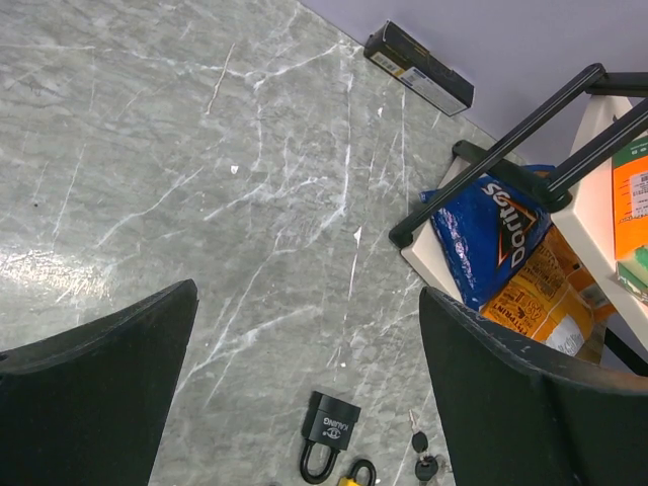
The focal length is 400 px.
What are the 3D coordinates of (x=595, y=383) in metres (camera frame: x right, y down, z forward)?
(0.045, 0.023, 0.064)

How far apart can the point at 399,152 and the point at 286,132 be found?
187 millimetres

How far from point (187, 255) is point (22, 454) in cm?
34.2

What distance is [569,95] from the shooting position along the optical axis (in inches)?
18.25

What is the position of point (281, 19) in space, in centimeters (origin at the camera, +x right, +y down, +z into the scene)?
(-5.3, -29.5, 51.4)

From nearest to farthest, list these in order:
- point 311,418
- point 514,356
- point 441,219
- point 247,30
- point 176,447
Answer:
point 514,356 < point 176,447 < point 311,418 < point 247,30 < point 441,219

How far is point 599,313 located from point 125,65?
2.421ft

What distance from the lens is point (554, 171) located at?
365mm

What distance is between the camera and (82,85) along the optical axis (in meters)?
0.37

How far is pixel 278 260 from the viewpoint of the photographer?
1.473 feet

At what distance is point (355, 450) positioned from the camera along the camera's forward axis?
0.46m

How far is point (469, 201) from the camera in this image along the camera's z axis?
1.803 feet

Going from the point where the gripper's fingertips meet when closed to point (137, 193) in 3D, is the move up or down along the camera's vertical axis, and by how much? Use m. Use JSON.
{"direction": "up", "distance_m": 0.068}

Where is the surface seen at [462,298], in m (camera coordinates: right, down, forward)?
(0.196, 0.074, 0.556)

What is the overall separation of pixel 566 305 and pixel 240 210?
19.67 inches

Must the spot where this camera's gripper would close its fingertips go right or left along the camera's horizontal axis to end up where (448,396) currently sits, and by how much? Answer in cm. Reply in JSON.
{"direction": "right", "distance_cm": 4.2}

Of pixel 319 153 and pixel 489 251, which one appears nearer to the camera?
pixel 319 153

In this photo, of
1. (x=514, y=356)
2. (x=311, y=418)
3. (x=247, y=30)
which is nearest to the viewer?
(x=514, y=356)

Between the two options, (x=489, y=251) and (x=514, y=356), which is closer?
(x=514, y=356)

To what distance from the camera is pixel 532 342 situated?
9.2cm

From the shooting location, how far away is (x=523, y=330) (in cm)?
55.6

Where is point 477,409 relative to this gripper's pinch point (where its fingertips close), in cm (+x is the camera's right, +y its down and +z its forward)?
(4.2, 2.1, -5.6)

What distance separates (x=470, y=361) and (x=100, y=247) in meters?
0.35

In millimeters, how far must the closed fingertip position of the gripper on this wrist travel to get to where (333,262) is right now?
339

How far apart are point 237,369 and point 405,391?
0.23 metres

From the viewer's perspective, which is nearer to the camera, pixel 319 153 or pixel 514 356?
pixel 514 356

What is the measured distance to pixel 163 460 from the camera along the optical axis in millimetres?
353
